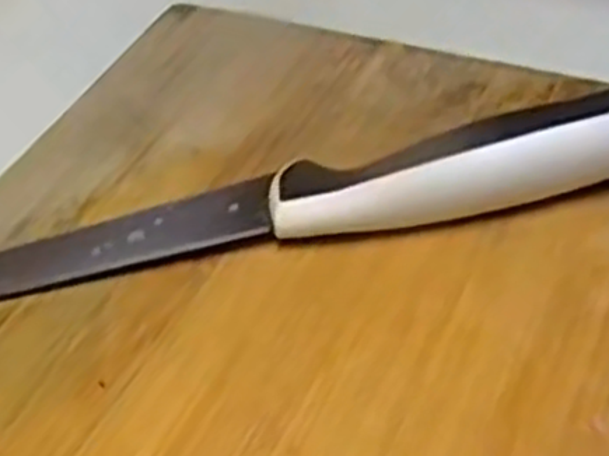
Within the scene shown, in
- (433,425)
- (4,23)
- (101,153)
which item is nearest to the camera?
(433,425)

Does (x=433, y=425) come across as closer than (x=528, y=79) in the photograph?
Yes

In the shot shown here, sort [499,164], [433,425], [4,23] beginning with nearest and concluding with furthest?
[433,425] → [499,164] → [4,23]

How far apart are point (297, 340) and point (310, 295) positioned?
0.01 m

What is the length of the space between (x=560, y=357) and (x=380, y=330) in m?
0.04

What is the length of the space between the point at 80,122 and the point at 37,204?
0.04 meters

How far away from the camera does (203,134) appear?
0.983 ft

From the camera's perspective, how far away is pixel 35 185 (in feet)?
0.95

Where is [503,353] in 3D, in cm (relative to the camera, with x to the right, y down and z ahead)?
(4.6, 2.9, 23.4)

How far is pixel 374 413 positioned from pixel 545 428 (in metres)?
0.04

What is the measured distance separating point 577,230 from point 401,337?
57mm

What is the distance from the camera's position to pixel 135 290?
10.08 inches

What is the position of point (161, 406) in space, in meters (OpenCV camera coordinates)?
(-0.032, 0.041, 0.228)

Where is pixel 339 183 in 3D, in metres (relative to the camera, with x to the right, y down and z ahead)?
(0.009, -0.011, 0.260)

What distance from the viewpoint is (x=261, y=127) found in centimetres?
30.0

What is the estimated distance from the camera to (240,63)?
323 mm

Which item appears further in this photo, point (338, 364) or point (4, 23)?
point (4, 23)

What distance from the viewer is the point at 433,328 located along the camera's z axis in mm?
240

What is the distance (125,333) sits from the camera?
0.25 m

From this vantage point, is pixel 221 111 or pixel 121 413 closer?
pixel 121 413

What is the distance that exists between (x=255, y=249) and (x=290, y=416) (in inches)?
2.04

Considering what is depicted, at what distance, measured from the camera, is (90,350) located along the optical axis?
0.24 metres

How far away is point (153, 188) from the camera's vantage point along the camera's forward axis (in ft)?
0.93
